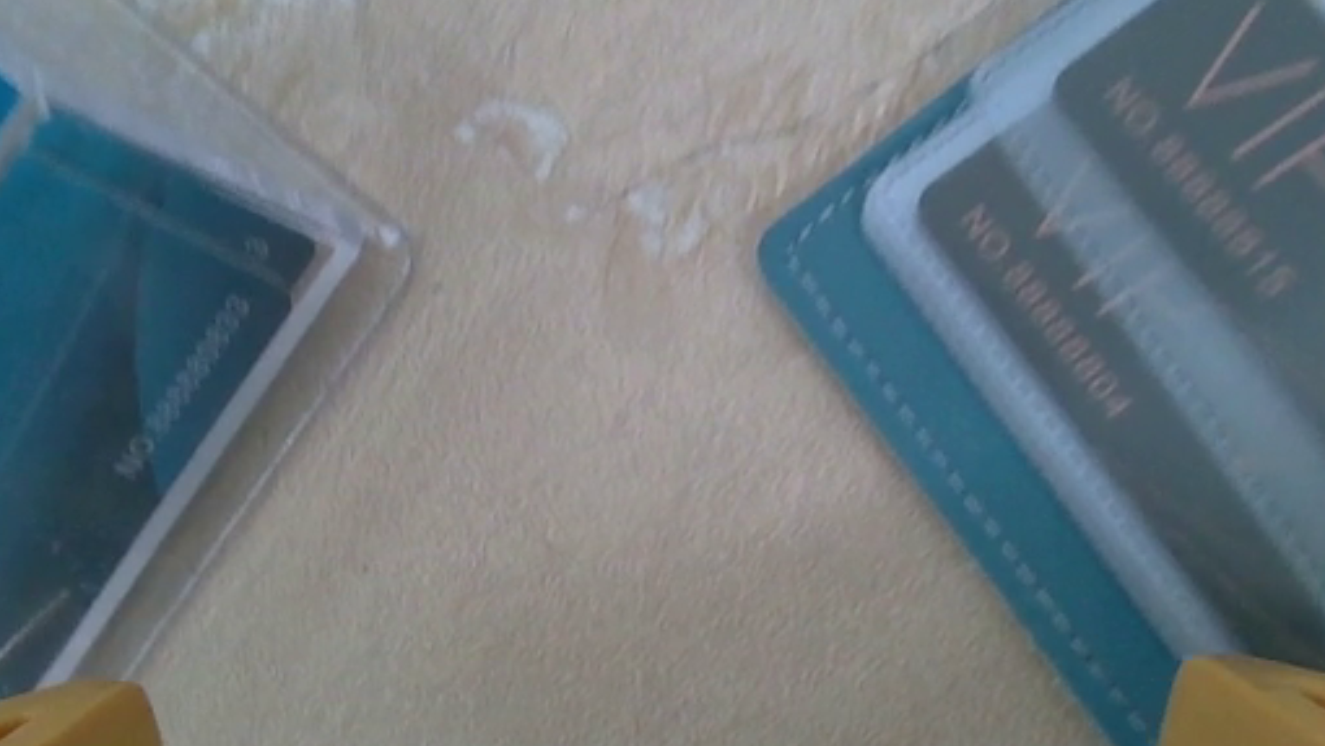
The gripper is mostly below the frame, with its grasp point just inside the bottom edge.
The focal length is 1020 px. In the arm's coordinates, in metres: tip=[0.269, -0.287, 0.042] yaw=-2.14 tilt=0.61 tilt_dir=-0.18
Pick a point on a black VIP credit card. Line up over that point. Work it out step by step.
Black VIP credit card: pixel (1284, 113)
Where the gripper would land: (706, 656)
Gap right in the picture ≈ 0.060 m
Gap up in the picture ≈ 0.057 m
Picture right, in the arm's axes = (cos(yaw), sin(yaw)) = (cos(-2.14), sin(-2.14)) = (-0.539, -0.842)
Picture up, in the arm's axes = (-sin(yaw), cos(yaw)) = (0.842, -0.539)
Move = gap right × picture right + gap up × picture up = 0.060 × (-0.539, -0.842) + 0.057 × (0.842, -0.539) = (0.016, -0.081) m
Goal = tip + move = (0.269, -0.287) + (0.016, -0.081) = (0.285, -0.368) m
Distance to move = √(0.016² + (-0.081)²) = 0.083 m
Lined up before the move (within 0.02 m)? 0.083 ≥ 0.02, so no
